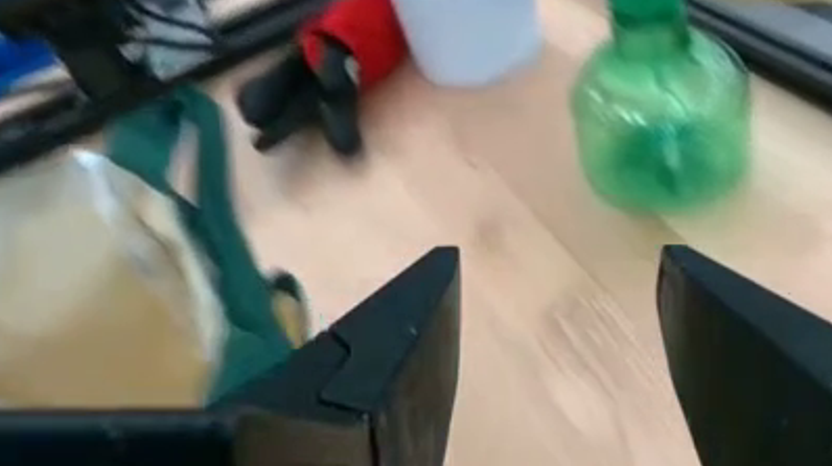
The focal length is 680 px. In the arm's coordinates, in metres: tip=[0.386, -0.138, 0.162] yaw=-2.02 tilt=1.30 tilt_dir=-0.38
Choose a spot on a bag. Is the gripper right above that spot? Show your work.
Bag: pixel (65, 291)
Where the gripper would land: below the image
Gap right in the image ~ -0.178 m
Gap up in the image ~ 0.083 m
Image right, in the arm's axes = (cos(yaw), sin(yaw)) = (cos(-2.02), sin(-2.02)) = (-0.434, -0.901)
Image up, in the arm's axes = (-sin(yaw), cos(yaw)) = (0.901, -0.434)
Move = gap right * image right + gap up * image up = -0.178 * (-0.434, -0.901) + 0.083 * (0.901, -0.434) = (0.152, 0.124) m
Target = tip + move = (0.386, -0.138) + (0.152, 0.124) = (0.538, -0.014) m
Distance to move = sqrt(0.152**2 + 0.124**2) = 0.196 m
Lined up (within 0.02 m)? 0.196 >= 0.02, so no
